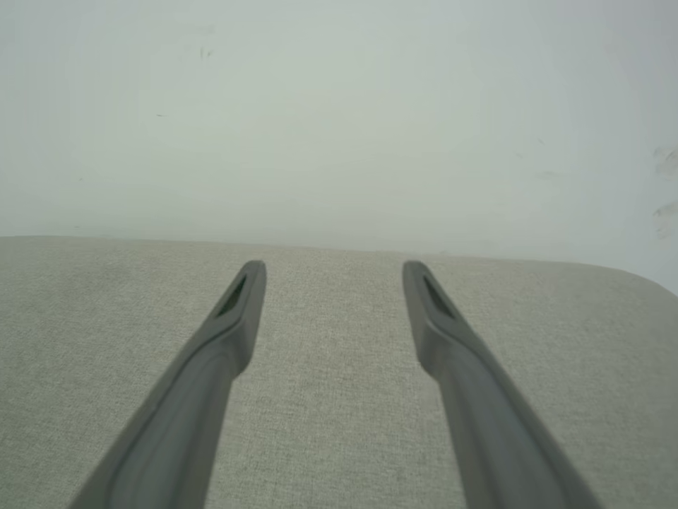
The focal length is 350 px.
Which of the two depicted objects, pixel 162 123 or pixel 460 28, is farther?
pixel 162 123

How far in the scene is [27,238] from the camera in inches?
21.62

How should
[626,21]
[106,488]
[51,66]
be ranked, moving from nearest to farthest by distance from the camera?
[106,488] → [626,21] → [51,66]

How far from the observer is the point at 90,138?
0.609m

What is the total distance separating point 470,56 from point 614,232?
1.273 feet

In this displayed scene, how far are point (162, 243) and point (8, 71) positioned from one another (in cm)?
44.3

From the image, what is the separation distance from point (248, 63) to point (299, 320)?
410 mm

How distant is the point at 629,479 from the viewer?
0.223 metres

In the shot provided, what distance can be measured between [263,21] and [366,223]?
0.353m

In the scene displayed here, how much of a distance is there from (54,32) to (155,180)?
0.279m

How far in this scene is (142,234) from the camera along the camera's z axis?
697 millimetres

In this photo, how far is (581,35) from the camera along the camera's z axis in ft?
1.500

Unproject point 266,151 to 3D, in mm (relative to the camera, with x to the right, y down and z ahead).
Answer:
(-124, -176, 582)

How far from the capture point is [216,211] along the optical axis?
649 mm

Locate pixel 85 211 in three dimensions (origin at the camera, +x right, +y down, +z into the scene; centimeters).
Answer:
(-52.9, -9.1, 69.0)

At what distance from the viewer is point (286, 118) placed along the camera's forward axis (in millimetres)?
551

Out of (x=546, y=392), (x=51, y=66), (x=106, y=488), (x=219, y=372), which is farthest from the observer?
(x=51, y=66)

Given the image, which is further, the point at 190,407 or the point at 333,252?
the point at 333,252

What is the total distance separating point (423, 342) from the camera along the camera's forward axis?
86mm

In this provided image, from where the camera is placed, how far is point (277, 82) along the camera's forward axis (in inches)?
20.70

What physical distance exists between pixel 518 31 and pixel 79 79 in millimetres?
695

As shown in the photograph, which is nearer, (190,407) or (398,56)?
(190,407)

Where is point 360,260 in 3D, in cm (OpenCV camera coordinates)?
(2.8, 0.8, 45.8)
